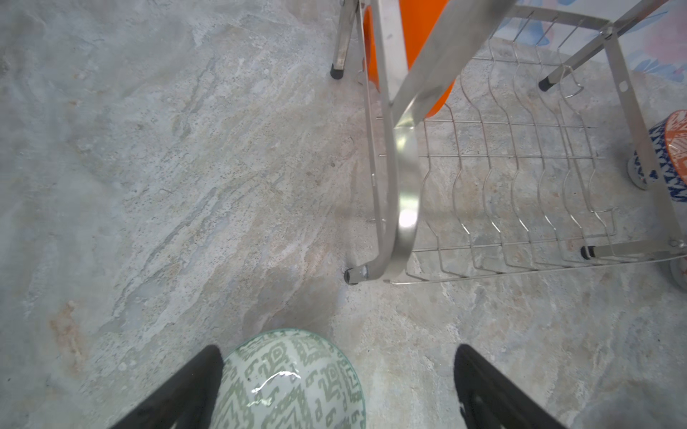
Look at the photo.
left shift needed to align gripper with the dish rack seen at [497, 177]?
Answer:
No.
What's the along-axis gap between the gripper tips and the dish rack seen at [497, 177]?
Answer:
Roughly 9.2 in.
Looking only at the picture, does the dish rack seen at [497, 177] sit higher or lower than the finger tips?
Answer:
Higher.
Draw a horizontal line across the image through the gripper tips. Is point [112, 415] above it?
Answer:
No.
